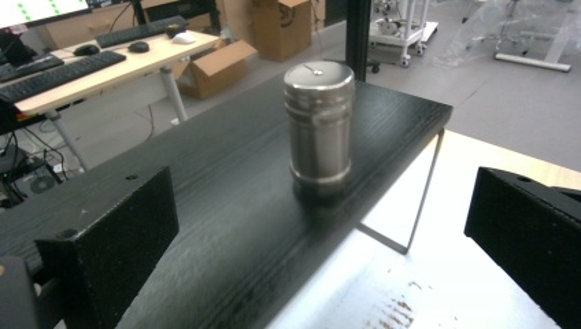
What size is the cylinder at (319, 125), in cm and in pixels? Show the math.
Physical size ~ 8.3 cm
Edge pixels: (319, 61), (319, 192)
Apparent size = 192 - 61 = 131 px
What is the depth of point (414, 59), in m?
2.588
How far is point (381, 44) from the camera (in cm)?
285.0
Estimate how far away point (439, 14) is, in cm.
356.7
